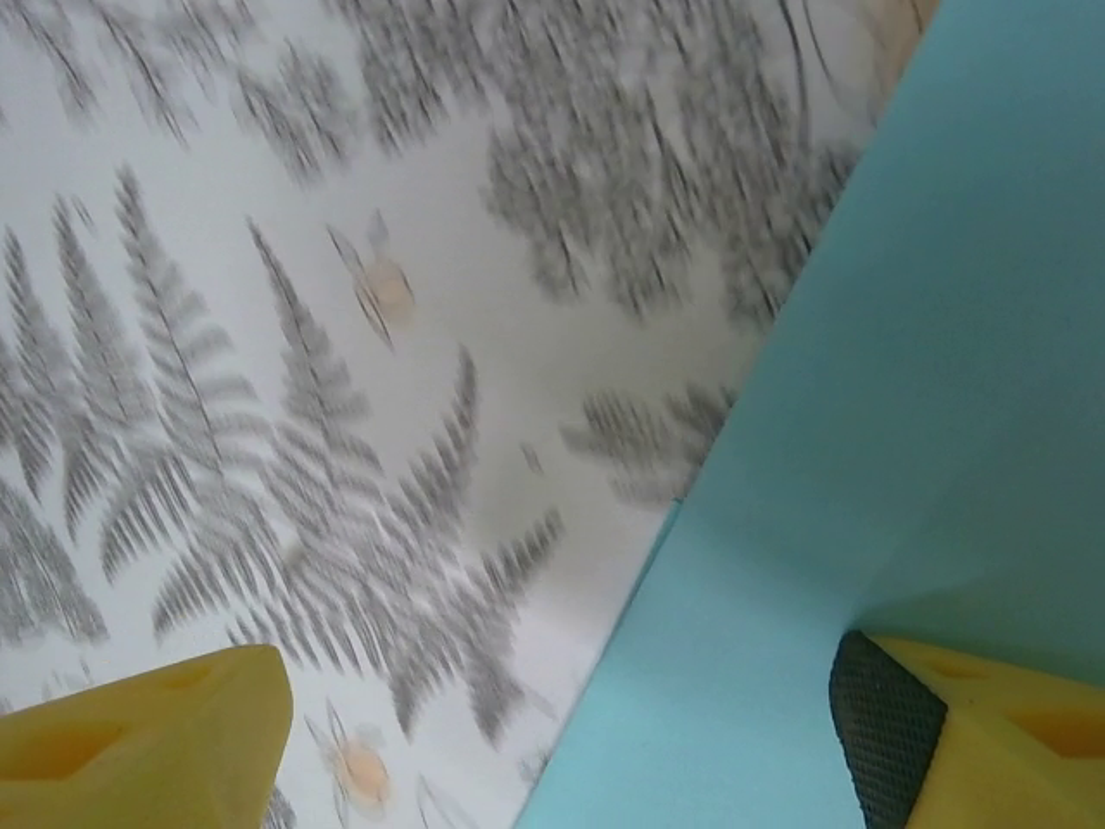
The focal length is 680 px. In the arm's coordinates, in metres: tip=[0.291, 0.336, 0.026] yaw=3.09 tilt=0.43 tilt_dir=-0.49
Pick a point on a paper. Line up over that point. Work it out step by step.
Paper: pixel (898, 432)
Going straight down, the gripper lands at: (600, 615)
Gap right in the image ≈ 0.039 m
Gap up in the image ≈ 0.034 m
Image right, in the arm's axes = (cos(yaw), sin(yaw)) = (cos(3.09), sin(3.09)) = (-0.999, 0.052)
Image up, in the arm's axes = (-sin(yaw), cos(yaw)) = (-0.052, -0.999)
Move = gap right × image right + gap up × image up = 0.039 × (-0.999, 0.052) + 0.034 × (-0.052, -0.999) = (-0.041, -0.032) m
Goal = tip + move = (0.291, 0.336) + (-0.041, -0.032) = (0.250, 0.304) m
Distance to move = √((-0.041)² + (-0.032)²) = 0.052 m
Lined up to begin with (within 0.02 m)? 0.052 ≥ 0.02, so no
